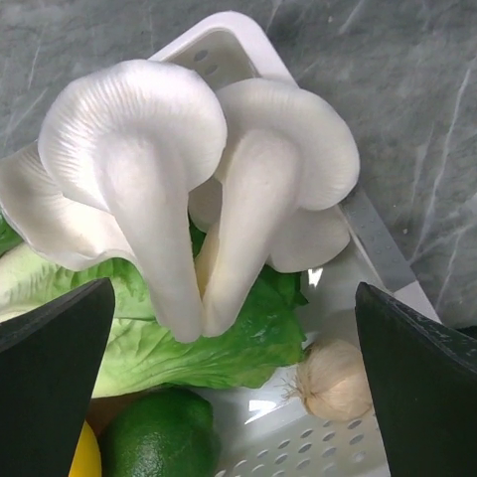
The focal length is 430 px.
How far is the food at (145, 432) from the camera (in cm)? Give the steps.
Real size ≈ 6.0 cm
Edge pixels: (103, 432), (215, 432)
Apparent size = 215 - 103 = 112 px
Distance = focal length * real size / apparent size = 430 * 6.0 / 112 = 23.0 cm
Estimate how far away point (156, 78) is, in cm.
14.7
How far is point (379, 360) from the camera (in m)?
0.121
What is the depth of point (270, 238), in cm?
14.5
